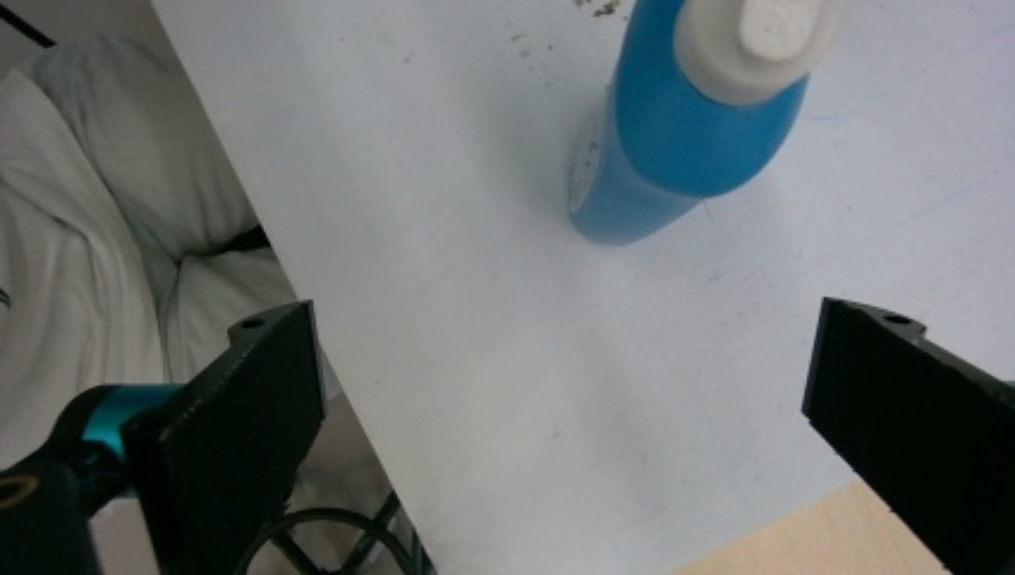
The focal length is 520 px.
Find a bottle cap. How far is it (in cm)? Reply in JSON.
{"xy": [748, 41], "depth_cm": 10.3}
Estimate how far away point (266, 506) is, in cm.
7.8
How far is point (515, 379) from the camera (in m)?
0.304
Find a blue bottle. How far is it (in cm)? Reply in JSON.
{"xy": [688, 130], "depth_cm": 13.5}
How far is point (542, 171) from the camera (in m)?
0.303
